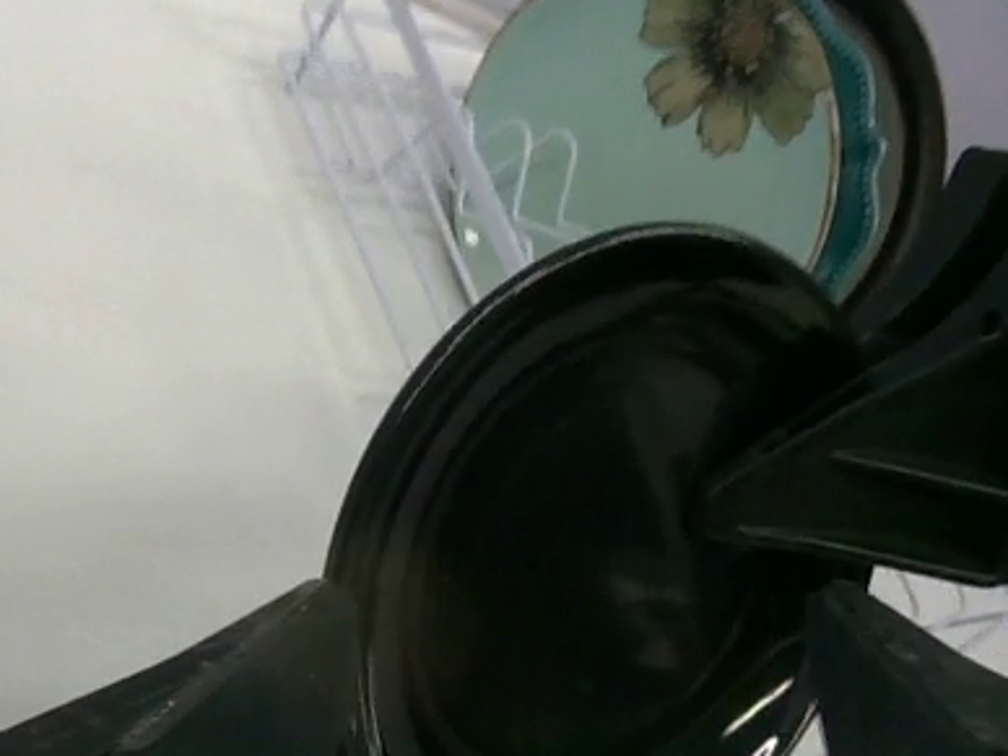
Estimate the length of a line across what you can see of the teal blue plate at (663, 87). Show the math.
Physical span ~ 19.2 cm
Edges: (469, 91), (870, 122)
Apparent span = sqrt((870 - 469)**2 + (122 - 91)**2) = 402 px
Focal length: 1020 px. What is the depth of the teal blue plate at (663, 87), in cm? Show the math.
Distance from the camera = focal length * physical span / apparent span = 1020 * 19.2 / 402 = 48.7 cm
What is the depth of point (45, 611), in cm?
31.7
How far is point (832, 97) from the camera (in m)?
0.419
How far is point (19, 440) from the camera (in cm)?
33.3
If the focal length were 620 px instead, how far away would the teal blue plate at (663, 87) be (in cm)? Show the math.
Distance from the camera = focal length * physical span / apparent span = 620 * 19.2 / 402 = 29.6 cm
